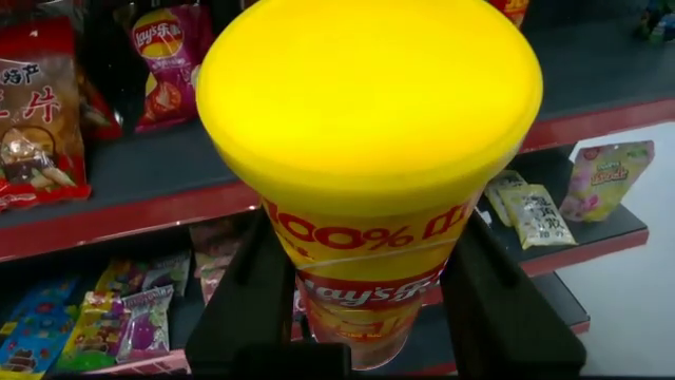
Prompt: I want to know how far the point at (418, 338) is from the camera. I need it in cm. Return JSON.
Response: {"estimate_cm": 106.8}

Prompt: What depth does the camera see the point at (558, 196) at? I need it in cm. Return JSON.
Response: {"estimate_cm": 90.1}

Prompt: nearer the camera? the point at (25, 263) or the point at (640, 266)
Return JSON.
Response: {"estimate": "point at (25, 263)"}

Prompt: how far is it the point at (25, 263) to the point at (211, 155)
I need it in cm. Return JSON.
Response: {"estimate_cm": 74.2}

Prompt: The point at (23, 113) or the point at (185, 128): which one is nearer the camera? Return JSON.
Response: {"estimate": "point at (23, 113)"}

